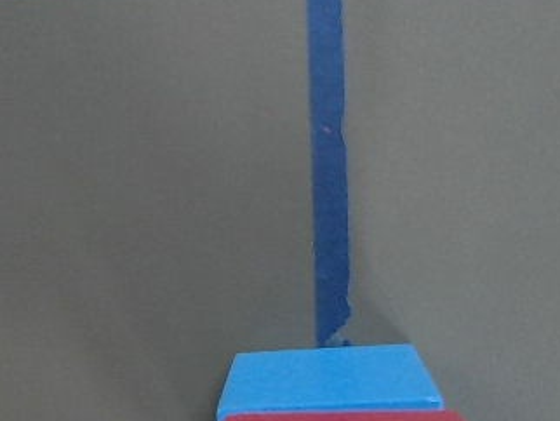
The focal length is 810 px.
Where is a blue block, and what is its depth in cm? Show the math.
Position in the image: (386, 376)
Edges: (224, 390), (428, 374)
Size in pixels = sqrt((428 - 224)^2 + (390 - 374)^2) = 205 px
Physical size: about 4.9 cm
Depth = focal length * physical size / size in pixels = 810 * 4.9 / 205 = 19.4 cm
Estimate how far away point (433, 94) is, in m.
0.23
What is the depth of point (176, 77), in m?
0.23
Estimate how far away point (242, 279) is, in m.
0.23
